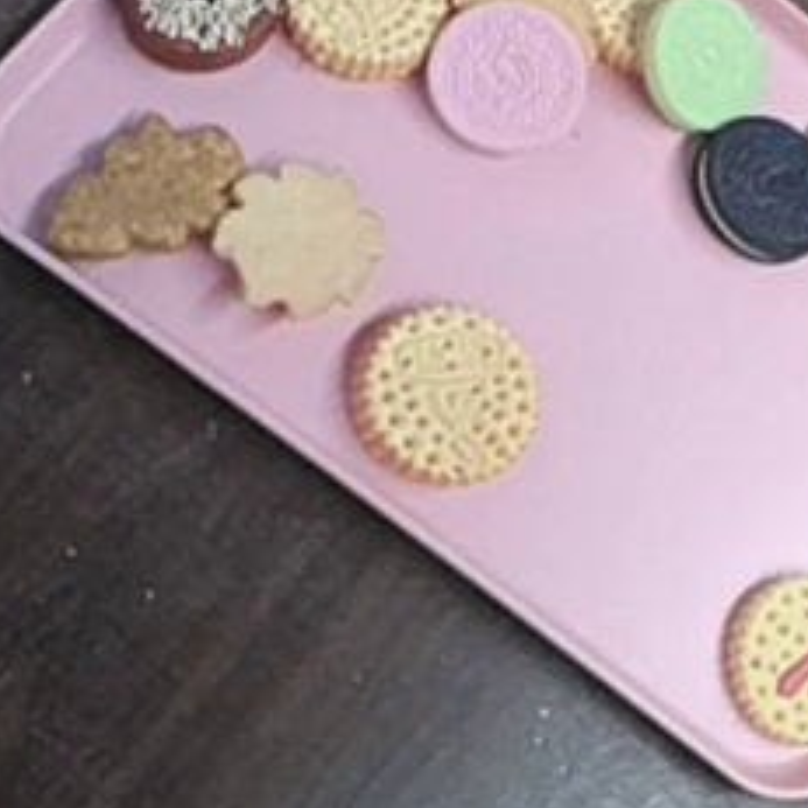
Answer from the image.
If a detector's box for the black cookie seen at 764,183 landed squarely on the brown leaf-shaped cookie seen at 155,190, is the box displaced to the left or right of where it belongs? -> left
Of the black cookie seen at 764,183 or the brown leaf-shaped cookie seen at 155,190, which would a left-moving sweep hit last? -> the brown leaf-shaped cookie
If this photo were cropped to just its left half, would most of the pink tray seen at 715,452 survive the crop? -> no
